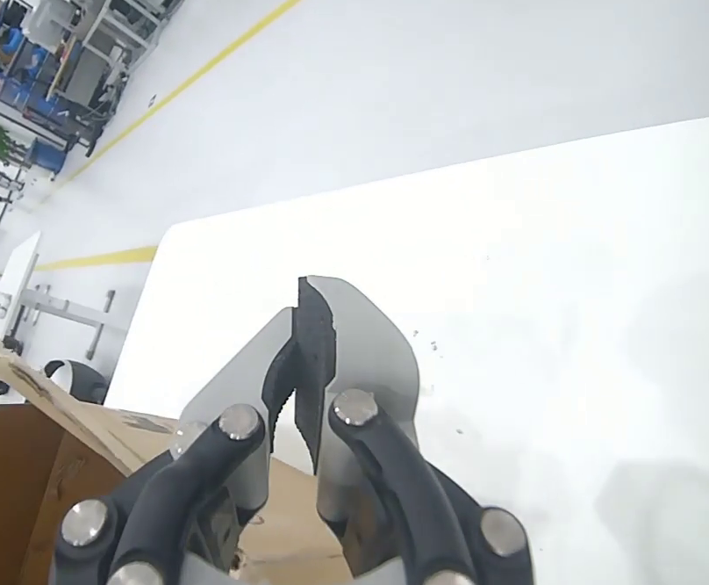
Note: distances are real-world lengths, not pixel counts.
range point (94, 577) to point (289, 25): 256 cm
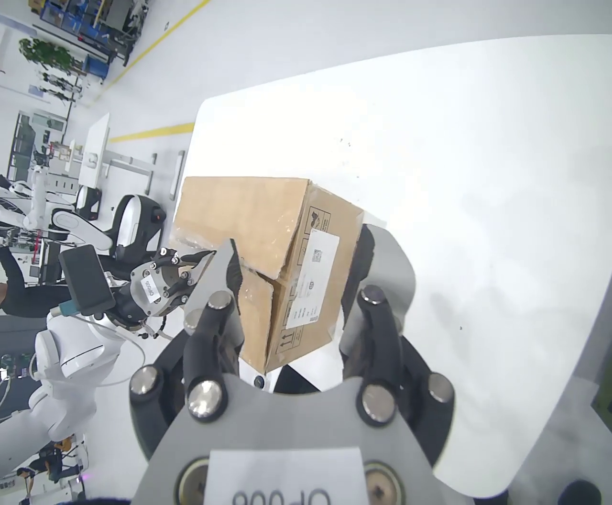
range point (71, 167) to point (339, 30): 439 cm
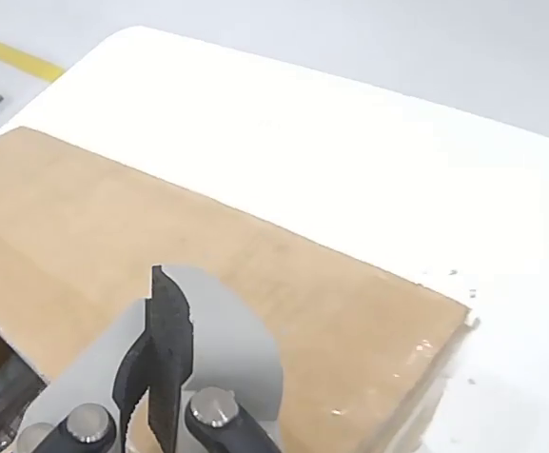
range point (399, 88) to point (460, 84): 15 cm
